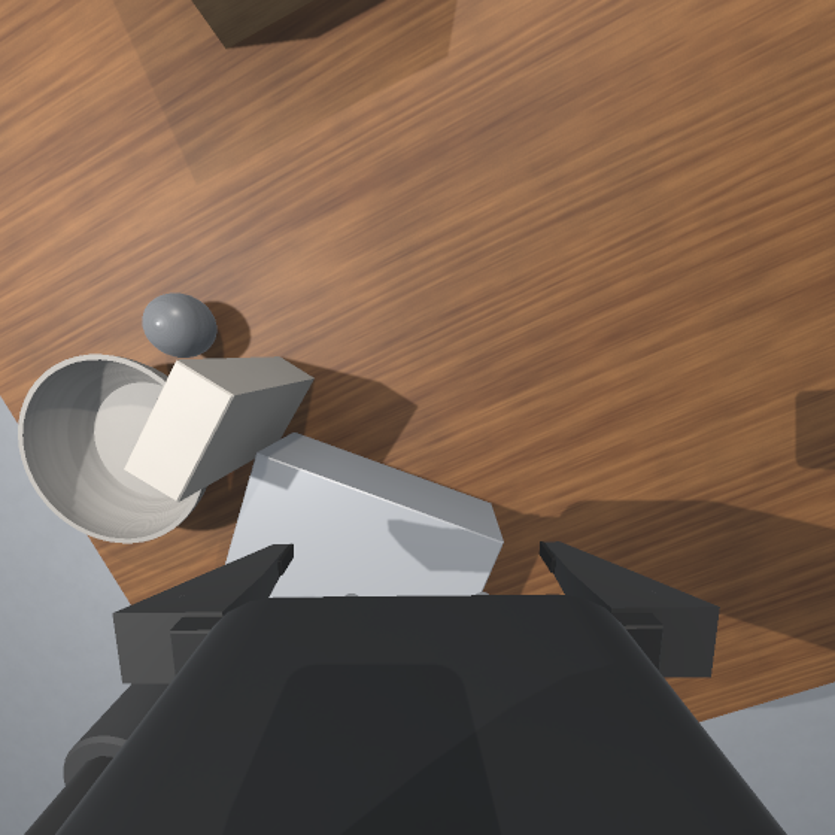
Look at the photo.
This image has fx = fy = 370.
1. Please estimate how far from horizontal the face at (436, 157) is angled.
about 0°
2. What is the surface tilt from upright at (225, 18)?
about 0°
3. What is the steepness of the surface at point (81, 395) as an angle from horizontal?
about 56°
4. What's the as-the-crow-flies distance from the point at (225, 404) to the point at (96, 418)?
about 7.1 inches
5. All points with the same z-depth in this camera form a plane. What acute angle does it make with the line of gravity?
about 79°
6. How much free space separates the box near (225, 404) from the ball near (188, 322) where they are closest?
about 1.4 inches
